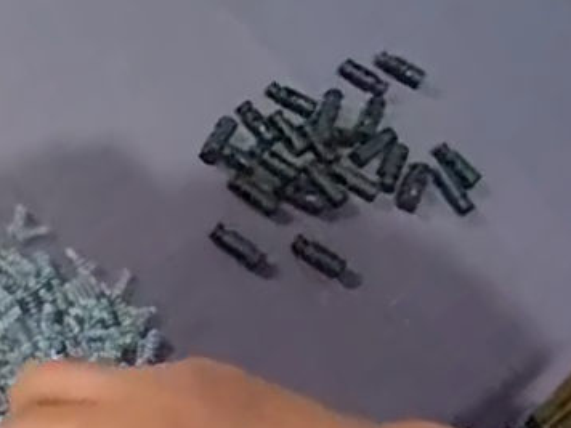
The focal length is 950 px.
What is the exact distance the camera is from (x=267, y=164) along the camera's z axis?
442mm

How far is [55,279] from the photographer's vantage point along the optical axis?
390 mm

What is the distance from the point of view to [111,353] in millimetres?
378

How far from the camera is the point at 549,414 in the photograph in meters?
0.86

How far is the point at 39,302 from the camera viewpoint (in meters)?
0.38

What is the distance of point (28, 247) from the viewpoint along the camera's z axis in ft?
1.30

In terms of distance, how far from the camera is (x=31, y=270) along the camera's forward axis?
0.39 metres

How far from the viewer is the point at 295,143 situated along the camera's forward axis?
1.471 feet
